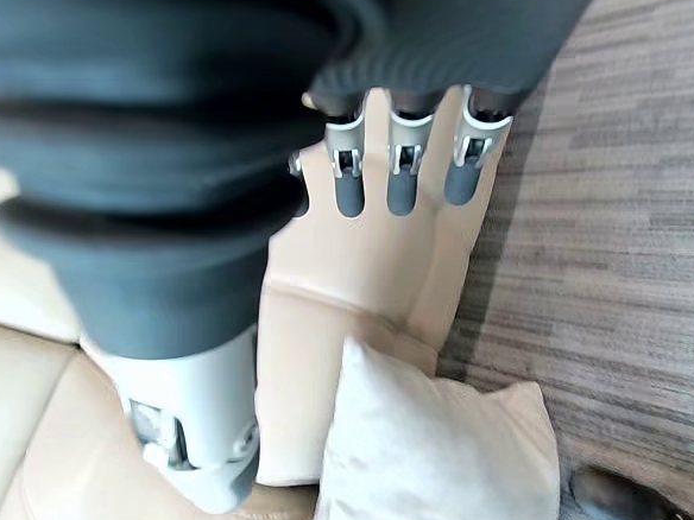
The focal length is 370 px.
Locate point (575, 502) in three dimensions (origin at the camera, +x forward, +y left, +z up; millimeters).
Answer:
(522, -321, -342)

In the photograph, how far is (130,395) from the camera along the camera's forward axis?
0.073 meters

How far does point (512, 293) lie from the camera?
0.686 metres

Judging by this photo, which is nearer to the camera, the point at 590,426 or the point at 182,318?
the point at 182,318

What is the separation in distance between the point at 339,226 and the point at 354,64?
373mm

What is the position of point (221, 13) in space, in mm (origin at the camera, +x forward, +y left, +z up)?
(46, 15, 29)

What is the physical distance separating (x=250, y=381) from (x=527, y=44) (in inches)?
3.34

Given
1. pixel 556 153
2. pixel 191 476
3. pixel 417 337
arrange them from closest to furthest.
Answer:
pixel 191 476
pixel 417 337
pixel 556 153

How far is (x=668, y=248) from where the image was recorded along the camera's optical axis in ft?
1.960

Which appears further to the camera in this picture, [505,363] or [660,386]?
[505,363]

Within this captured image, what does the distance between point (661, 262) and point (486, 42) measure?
69.2 cm

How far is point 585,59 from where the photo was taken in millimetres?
812

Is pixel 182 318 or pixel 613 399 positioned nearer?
pixel 182 318

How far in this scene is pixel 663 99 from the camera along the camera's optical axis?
27.46 inches

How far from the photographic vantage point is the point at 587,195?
693 millimetres

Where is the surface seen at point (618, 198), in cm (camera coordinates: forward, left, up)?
(66.5, -45.5, 10.1)

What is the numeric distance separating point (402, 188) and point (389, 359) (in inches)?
8.92

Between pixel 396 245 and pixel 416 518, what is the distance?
27.8cm

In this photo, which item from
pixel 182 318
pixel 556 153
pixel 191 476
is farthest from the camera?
pixel 556 153

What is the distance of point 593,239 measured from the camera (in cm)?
65.7

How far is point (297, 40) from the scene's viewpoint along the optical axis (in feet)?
0.184

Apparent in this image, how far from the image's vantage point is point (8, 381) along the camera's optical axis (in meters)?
0.617

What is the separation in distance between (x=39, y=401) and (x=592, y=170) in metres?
1.073
